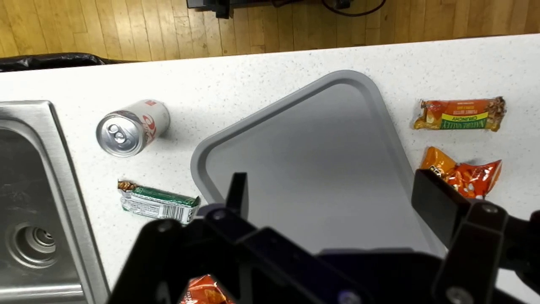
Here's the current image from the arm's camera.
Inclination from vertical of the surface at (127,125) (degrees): 85
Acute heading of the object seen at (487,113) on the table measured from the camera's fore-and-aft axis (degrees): 89
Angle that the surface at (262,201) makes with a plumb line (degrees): 89
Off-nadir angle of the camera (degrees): 18
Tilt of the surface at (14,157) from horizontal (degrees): 2
